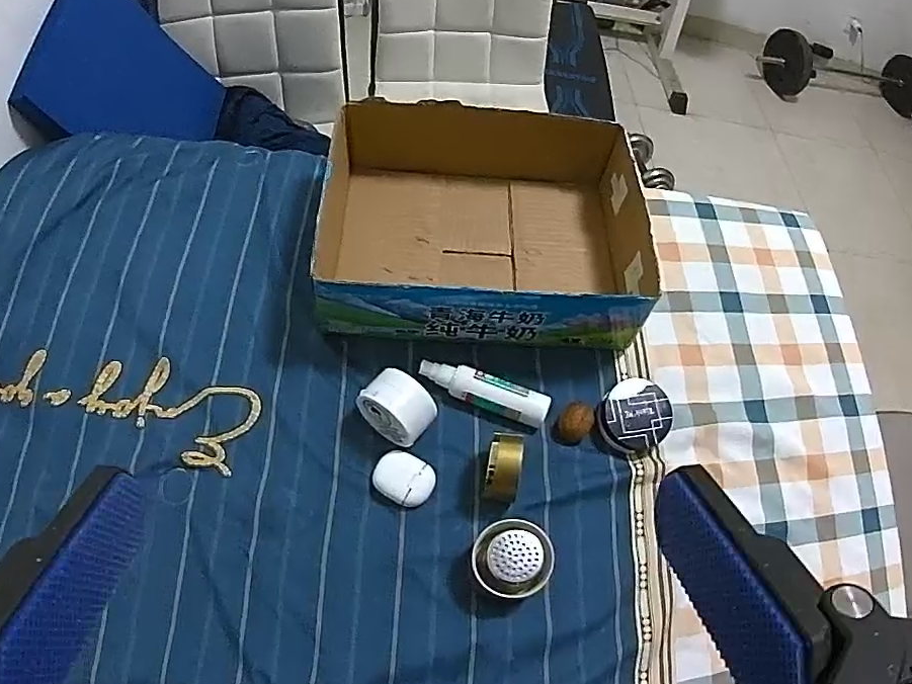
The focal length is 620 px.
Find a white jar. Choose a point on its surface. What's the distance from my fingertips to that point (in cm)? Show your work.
Where the fingertips would meet: pixel (395, 450), depth: about 13.1 cm
White jar: pixel (396, 406), depth: about 52.2 cm
Forward = object depth - fingertip depth = 52.2 - 13.1 = 39.1 cm
Right of the fingertips: about 0.0 cm
Down from the fingertips: about 6.5 cm
Distance = sqrt(forward^2 + right^2 + down^2) = sqrt(39.1^2 + 0.0^2 + 6.5^2) = 39.6 cm
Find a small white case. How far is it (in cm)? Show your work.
Position in the image: (404, 477)
Edge pixels: (377, 465), (431, 494)
Apparent size = sqrt((431 - 377)^2 + (494 - 465)^2) = 61 px
True size: about 5.4 cm
Distance from the camera = focal length * true size / apparent size = 620 * 5.4 / 61 = 54.9 cm
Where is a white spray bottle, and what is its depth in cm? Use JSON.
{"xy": [485, 394], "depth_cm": 56.4}
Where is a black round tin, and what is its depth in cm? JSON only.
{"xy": [637, 416], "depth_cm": 54.5}
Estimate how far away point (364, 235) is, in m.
0.690
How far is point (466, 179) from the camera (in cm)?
74.2
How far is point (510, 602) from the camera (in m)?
0.470
